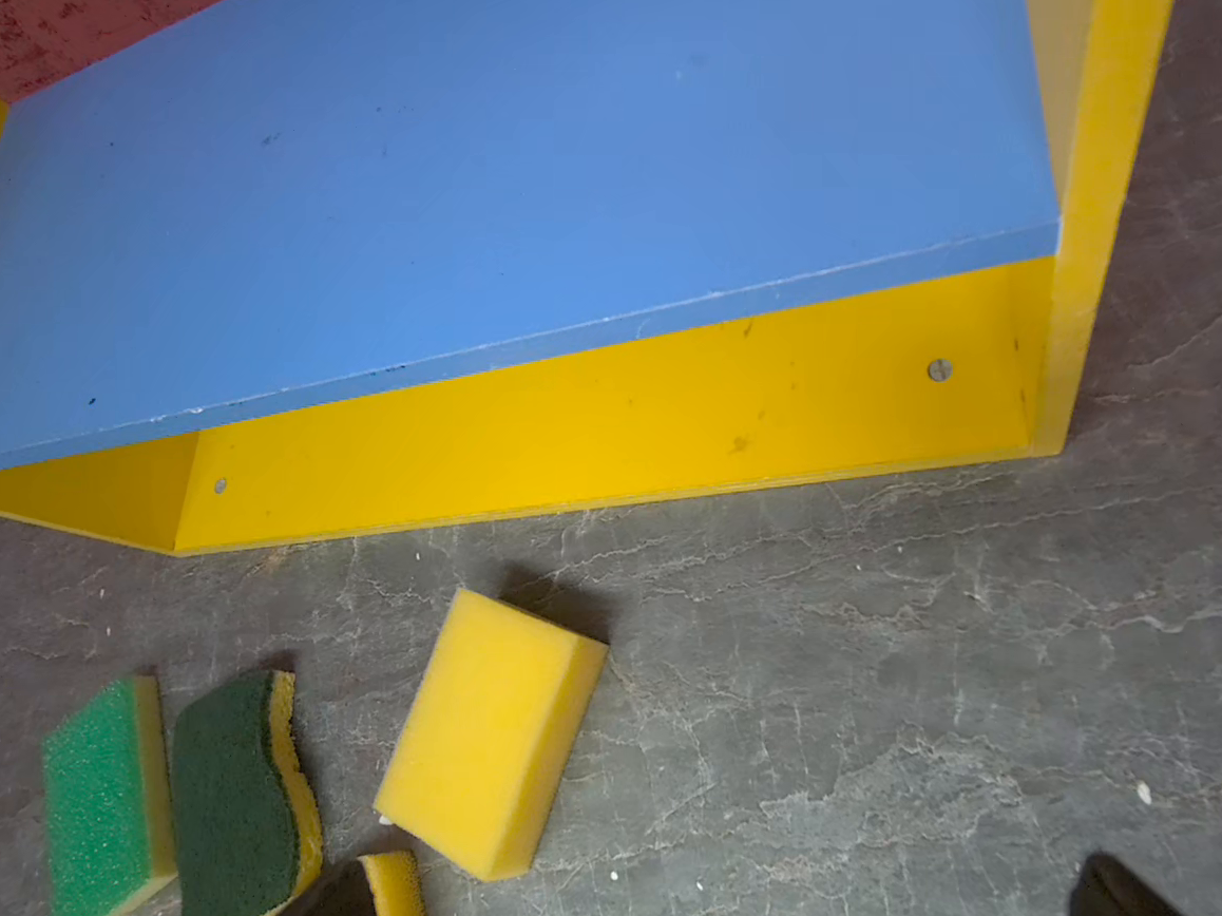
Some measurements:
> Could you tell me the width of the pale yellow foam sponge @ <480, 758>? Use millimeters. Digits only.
74
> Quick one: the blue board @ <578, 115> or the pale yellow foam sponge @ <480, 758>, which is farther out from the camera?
pale yellow foam sponge
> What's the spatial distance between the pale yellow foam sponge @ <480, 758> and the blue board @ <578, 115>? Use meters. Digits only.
0.234
